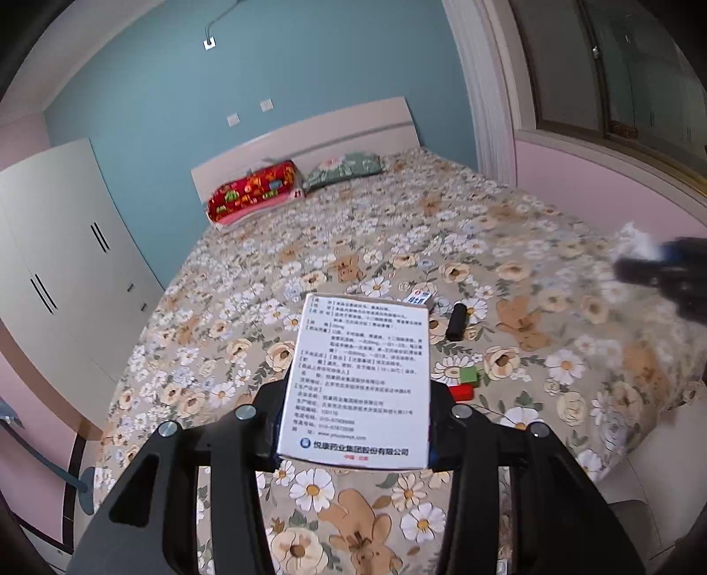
How far is the point at (136, 338) away from the point at (441, 396), in cm? Tell me briefly.
Looks like 241.9 centimetres.
Which is further into the scene, the point at (293, 234) or the point at (253, 231)? Tell me briefly.
The point at (253, 231) is farther.
What distance is the point at (136, 338) from the camera at, in cm? Tell me briefly.
The depth is 164.3 centimetres.
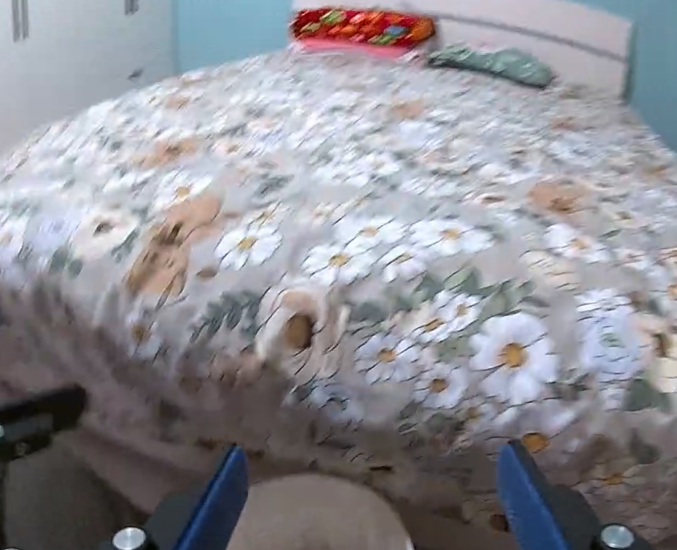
How far is the point at (530, 64) away from the point at (249, 78), in cm? Tell me briefly.
Looks like 118.6 centimetres.
Which is further into the scene, the point at (78, 30) or the point at (63, 332)? Tell me briefly.
The point at (78, 30) is farther.
What distance is the point at (596, 67) from the camera at, in cm? Tell me briefly.
The depth is 180.3 centimetres.
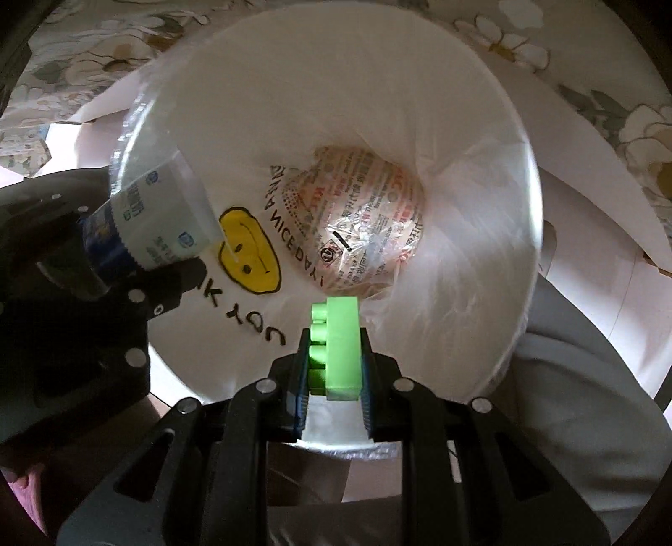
How far is the point at (302, 111) away from the point at (334, 440), in cm? Tell me briefly.
Looks like 24.4 centimetres.
Which is further into the scene, the point at (302, 111) or the point at (386, 379)? Tell me briefly.
The point at (302, 111) is farther.
What distance is the point at (334, 440) from the camera at, in cm? Tell me briefly.
The depth is 12.8 centimetres.
